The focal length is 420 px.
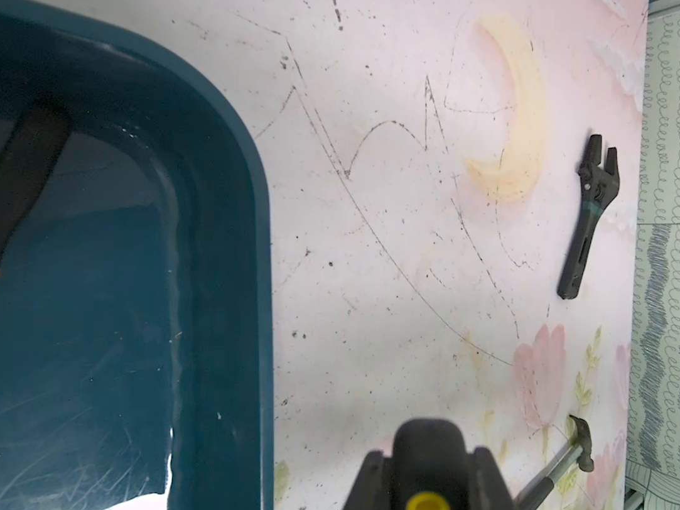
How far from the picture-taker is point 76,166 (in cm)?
19.0

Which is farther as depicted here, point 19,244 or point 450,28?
point 450,28

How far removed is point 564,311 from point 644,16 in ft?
1.483

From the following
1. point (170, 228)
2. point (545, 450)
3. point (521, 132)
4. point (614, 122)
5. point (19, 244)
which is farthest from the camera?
point (614, 122)

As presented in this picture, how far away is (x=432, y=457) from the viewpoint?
3.15 inches

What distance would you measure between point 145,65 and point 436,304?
0.760 feet

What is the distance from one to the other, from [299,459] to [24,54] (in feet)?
0.691

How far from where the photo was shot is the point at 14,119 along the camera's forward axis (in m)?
0.179

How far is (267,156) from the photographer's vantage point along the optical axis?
23.5 cm

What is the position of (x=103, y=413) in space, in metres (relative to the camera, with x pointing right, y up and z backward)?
(-0.093, -0.061, -0.201)

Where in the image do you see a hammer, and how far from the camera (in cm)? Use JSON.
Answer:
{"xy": [556, 469], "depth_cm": 41.4}

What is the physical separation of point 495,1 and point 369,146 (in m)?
0.191

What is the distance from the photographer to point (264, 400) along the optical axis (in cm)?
16.9

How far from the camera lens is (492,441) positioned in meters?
0.360

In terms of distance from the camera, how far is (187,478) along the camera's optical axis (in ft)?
0.704

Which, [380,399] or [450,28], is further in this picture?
[450,28]

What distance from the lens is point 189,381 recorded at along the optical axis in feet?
0.699

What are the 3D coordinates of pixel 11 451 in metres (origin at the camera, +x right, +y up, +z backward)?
(-0.116, -0.067, -0.187)
